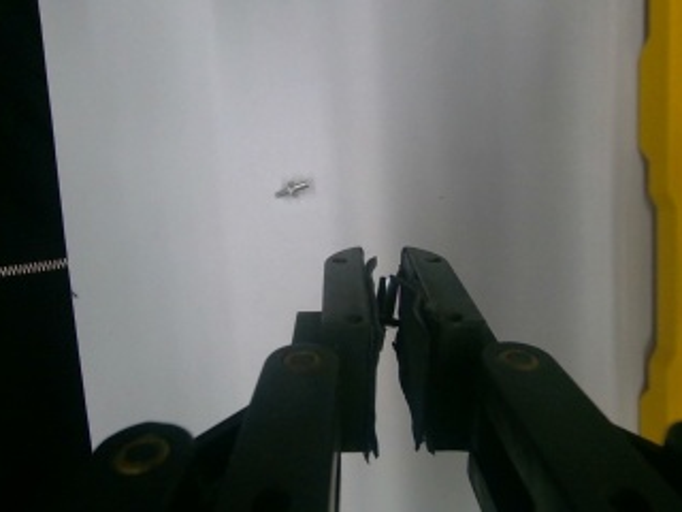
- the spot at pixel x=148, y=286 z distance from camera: 9.7 inches
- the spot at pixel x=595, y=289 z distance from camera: 10.2 inches
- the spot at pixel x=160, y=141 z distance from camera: 9.5 inches
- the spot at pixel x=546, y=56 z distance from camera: 9.6 inches
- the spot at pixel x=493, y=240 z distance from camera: 10.0 inches
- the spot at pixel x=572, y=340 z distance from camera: 10.3 inches
